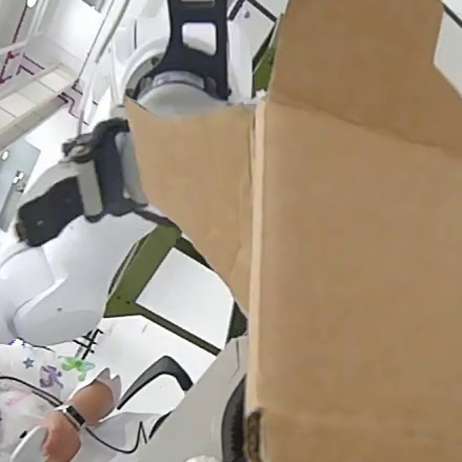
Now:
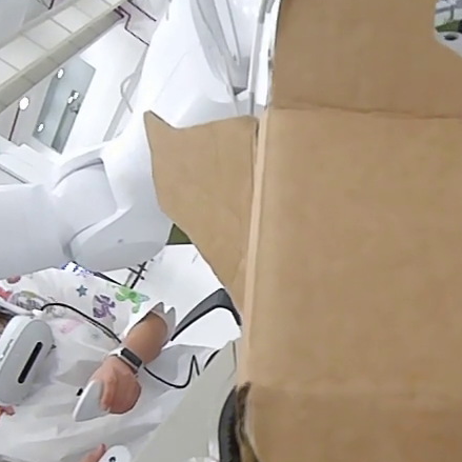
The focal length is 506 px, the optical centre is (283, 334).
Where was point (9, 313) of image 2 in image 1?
out of view
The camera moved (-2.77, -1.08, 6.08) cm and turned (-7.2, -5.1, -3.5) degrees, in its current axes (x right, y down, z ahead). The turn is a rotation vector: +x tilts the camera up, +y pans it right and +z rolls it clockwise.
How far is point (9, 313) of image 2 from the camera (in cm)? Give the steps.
Same point in image 1: out of view, so can't triangulate
Estimated depth ≈ 85.7 cm
